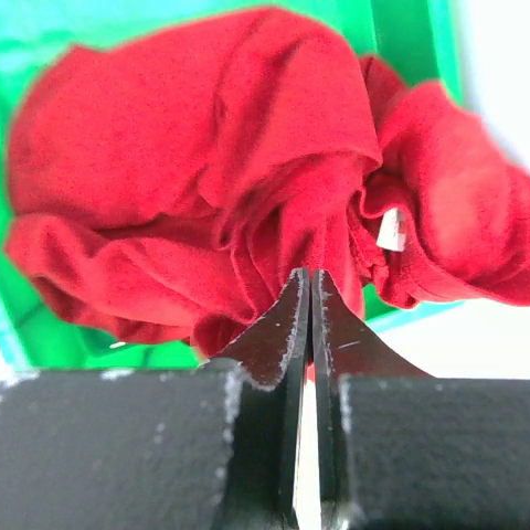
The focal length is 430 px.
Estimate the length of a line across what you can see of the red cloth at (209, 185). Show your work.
Physical span ≈ 23.7 cm
Edges: (17, 216), (490, 141)
Span in the image = √((490 − 17)² + (216 − 141)²) = 479 px
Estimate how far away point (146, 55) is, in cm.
22.1
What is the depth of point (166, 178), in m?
0.236
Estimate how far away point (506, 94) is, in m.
0.279
